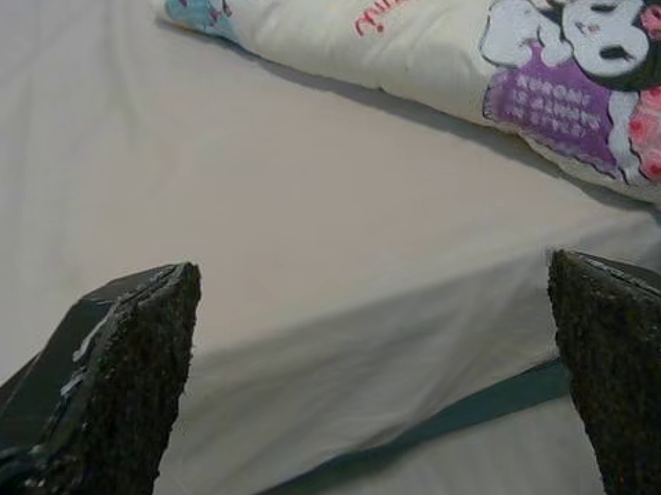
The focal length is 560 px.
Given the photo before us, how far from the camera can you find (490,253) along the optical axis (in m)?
0.500

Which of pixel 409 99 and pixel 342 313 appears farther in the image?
pixel 409 99

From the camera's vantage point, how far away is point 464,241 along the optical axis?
506 millimetres

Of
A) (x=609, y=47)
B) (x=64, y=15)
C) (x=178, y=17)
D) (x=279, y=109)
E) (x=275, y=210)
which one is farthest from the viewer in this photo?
(x=64, y=15)

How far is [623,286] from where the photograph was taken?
0.273 feet

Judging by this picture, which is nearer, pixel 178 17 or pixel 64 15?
pixel 178 17

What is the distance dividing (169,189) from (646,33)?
0.457 meters

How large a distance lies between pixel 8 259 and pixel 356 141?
367 millimetres

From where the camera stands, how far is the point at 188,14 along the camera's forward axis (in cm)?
68.9

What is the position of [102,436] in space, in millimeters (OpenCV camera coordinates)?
(-27, 22, 67)

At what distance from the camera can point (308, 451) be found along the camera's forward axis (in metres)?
0.594

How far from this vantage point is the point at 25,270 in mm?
545

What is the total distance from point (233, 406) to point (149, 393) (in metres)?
0.473

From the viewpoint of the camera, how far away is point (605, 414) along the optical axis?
3.50 inches

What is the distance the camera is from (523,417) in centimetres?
85.6

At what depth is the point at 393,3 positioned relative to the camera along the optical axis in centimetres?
55.7

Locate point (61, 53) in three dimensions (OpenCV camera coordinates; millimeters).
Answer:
(-367, -265, 754)

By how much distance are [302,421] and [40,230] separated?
12.88 inches

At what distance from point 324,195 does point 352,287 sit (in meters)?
0.104

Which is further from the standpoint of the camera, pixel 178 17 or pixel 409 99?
pixel 178 17

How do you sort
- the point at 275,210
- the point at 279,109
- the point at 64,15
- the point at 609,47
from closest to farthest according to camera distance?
the point at 609,47 < the point at 275,210 < the point at 279,109 < the point at 64,15

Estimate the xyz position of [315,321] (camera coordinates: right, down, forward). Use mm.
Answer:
(-13, 64, 493)

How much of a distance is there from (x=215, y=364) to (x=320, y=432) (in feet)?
0.493
